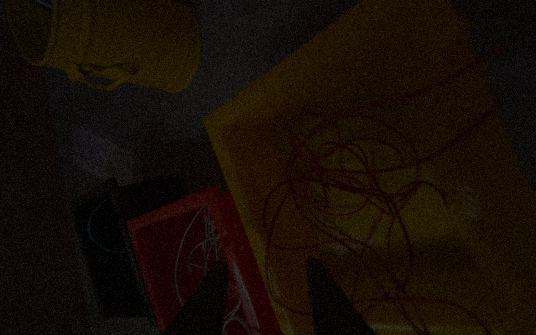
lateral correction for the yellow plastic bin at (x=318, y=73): right
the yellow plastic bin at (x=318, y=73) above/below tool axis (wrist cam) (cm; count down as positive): -8.3
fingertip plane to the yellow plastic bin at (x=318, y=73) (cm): 4.6
